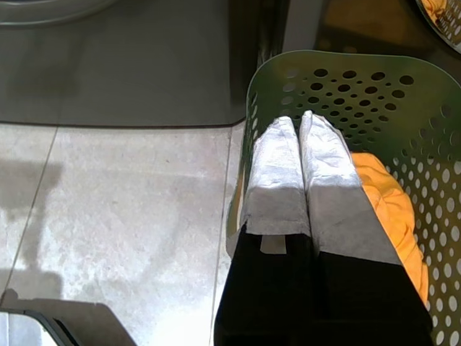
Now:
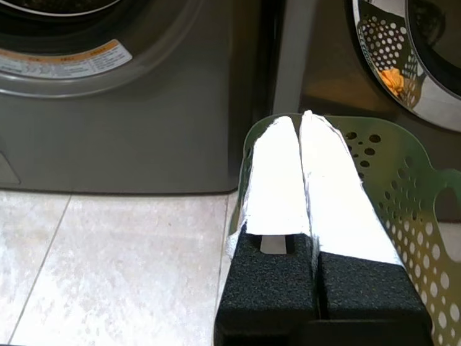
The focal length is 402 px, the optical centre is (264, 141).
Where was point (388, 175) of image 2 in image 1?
[417, 122]
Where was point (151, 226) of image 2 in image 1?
[147, 163]
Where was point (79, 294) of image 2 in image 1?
[74, 238]
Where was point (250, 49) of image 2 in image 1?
out of view
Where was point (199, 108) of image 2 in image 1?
[193, 37]
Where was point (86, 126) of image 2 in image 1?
[59, 57]
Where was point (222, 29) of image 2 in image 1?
out of view
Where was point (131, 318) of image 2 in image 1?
[130, 263]
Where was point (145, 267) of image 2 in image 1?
[142, 209]
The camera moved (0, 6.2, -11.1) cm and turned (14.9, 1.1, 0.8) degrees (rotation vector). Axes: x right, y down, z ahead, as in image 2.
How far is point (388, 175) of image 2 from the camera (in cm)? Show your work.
In image 1: (417, 122)
Lens distortion: small
With the camera's turn undone = (417, 122) rotated by (-14.9, -1.1, -0.8) degrees = (412, 225)
Shift in y = 225 - 175 = 50 px
Pixels from centre = 225 - 141 = 84 px
Depth = (focal length × move down - pixels from centre × move ahead) / shift = (402 × 6.2 - 84 × (-11.1)) / 50 = (2492.4 - (-932.4)) / 50 = 3424.8 / 50 = 68.5 cm
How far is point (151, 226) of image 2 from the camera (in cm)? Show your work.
In image 1: (147, 163)
Lens distortion: small
With the camera's turn undone = (147, 163) rotated by (-14.9, -1.1, -0.8) degrees = (133, 274)
Shift in y = 274 - 226 = 48 px
Pixels from centre = 274 - 141 = 133 px
Depth = (focal length × move down - pixels from centre × move ahead) / shift = (402 × 6.2 - 133 × (-11.1)) / 48 = (2492.4 - (-1476.3)) / 48 = 3968.7 / 48 = 82.7 cm
